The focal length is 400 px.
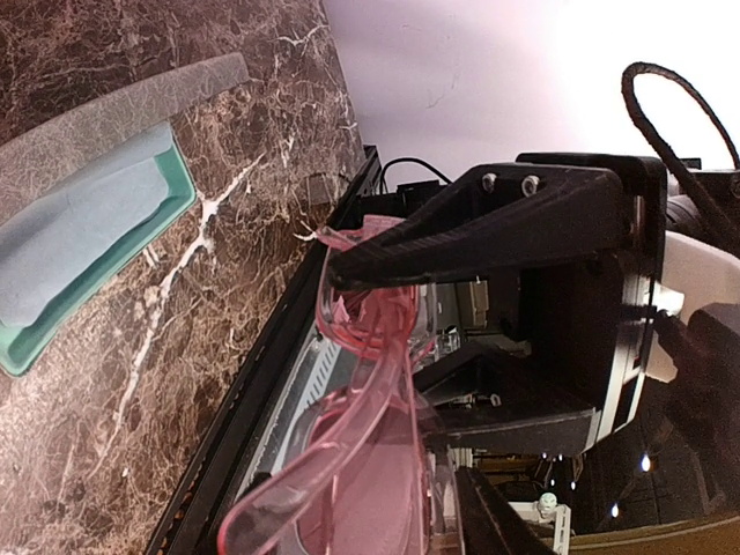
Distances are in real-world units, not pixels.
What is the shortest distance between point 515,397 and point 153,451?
0.650 ft

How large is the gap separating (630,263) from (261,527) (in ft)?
0.390

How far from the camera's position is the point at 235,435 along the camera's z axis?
275 mm

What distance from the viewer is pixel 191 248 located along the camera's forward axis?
25.0 cm

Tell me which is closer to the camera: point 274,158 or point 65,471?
point 65,471

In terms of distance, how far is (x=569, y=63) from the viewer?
53.7cm

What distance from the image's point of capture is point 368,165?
0.646 m

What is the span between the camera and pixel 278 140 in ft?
1.216

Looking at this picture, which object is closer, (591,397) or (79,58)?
(591,397)

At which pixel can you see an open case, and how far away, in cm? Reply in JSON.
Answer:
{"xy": [179, 185], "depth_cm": 22.6}

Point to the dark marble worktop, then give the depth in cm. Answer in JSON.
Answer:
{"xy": [174, 347], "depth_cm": 22.7}

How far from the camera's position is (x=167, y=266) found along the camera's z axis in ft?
0.745

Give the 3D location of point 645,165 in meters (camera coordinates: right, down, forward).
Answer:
(0.084, -0.033, 0.093)

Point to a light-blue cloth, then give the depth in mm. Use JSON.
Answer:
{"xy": [69, 237], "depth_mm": 156}

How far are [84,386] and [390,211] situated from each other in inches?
16.77

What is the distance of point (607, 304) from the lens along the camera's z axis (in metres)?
0.105

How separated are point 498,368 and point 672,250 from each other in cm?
8.2

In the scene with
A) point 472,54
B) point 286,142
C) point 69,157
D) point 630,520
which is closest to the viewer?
point 69,157

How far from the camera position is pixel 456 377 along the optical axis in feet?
0.481

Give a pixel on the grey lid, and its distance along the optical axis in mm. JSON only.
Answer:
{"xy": [116, 116], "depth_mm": 102}

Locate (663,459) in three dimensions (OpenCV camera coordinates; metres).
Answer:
(3.104, 1.847, 2.949)
